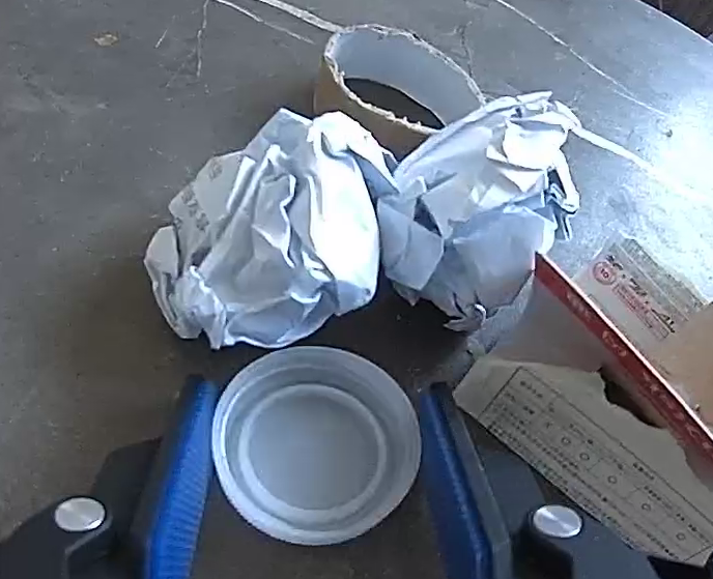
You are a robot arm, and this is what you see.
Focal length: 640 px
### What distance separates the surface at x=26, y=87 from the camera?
~172mm

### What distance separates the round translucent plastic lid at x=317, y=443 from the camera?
~121mm

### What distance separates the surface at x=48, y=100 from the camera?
~170mm

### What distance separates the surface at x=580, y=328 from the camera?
~109mm

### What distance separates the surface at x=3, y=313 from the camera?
~129mm

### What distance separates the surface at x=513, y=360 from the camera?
~123mm

